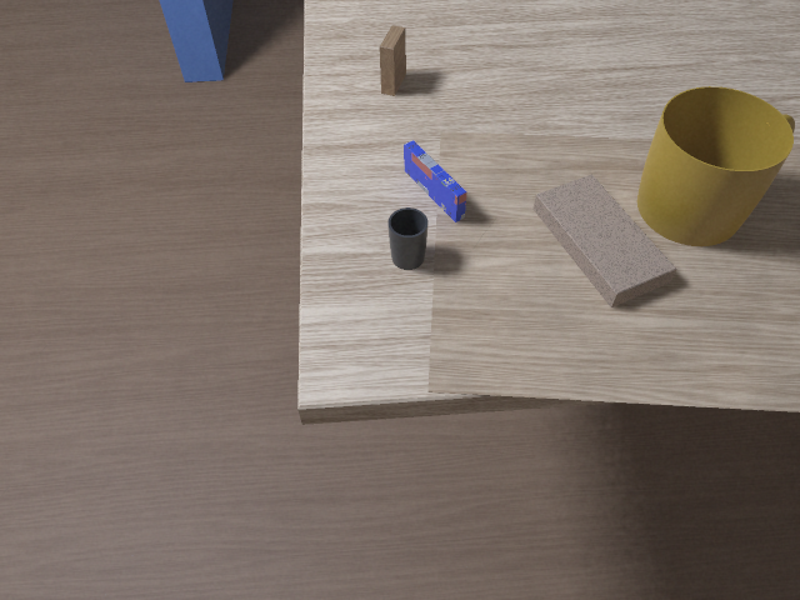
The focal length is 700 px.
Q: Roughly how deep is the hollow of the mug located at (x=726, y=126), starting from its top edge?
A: 9 cm
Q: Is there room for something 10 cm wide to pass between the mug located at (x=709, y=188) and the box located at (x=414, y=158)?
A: Yes
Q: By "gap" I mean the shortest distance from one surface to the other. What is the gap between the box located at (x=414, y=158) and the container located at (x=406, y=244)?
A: 4 cm
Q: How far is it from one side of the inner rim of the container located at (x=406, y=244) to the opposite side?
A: 3 cm
